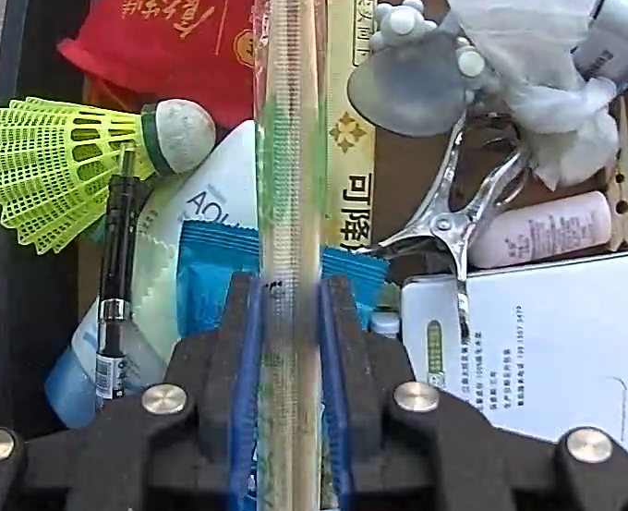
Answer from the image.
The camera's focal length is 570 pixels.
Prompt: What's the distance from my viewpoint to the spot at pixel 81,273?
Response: The distance between the lens and the spot at pixel 81,273 is 24.3cm.

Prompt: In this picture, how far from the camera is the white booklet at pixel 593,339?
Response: Relative to the camera, the white booklet at pixel 593,339 sits at a depth of 17.4cm.

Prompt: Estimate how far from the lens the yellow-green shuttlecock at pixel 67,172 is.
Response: In this image, the depth of the yellow-green shuttlecock at pixel 67,172 is roughly 18.1cm.

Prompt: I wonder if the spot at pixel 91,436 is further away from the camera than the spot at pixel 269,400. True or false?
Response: False

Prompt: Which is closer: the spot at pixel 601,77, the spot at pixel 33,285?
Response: The nearer to the camera, of the spot at pixel 601,77 and the spot at pixel 33,285, is the spot at pixel 601,77.

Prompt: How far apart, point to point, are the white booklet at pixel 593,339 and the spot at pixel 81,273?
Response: The segment joining the white booklet at pixel 593,339 and the spot at pixel 81,273 has a length of 20.9cm.

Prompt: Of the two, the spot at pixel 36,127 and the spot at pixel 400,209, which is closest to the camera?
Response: Looking at the spot at pixel 36,127 and the spot at pixel 400,209, the camera sits closer to the spot at pixel 36,127.

